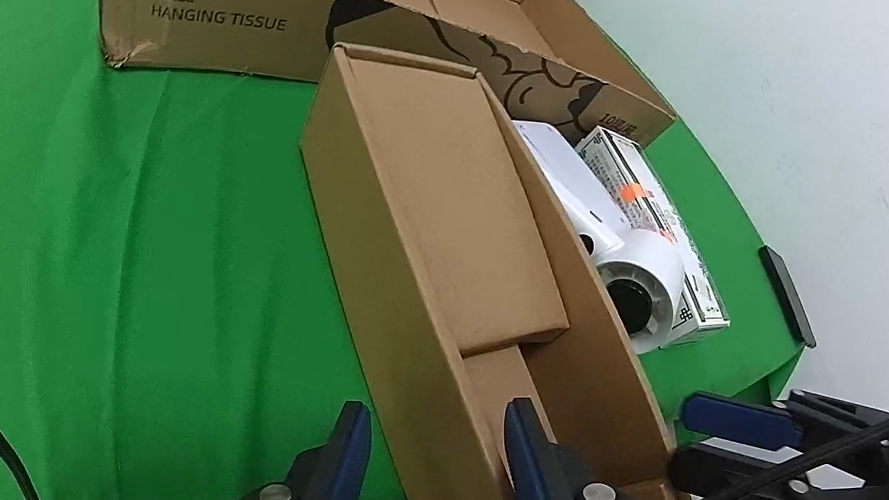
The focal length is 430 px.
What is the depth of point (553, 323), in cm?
17.8
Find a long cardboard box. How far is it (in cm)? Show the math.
Location: (471, 291)
Endpoints: (355, 342), (583, 249)
Span in the image = sqrt((583 - 355)**2 + (342 - 249)**2) = 246 px
Actual span ~ 10.3 cm
Depth = focal length * actual span / span in the image = 430 * 10.3 / 246 = 18.0 cm
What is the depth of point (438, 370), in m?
0.129
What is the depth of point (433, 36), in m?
0.242
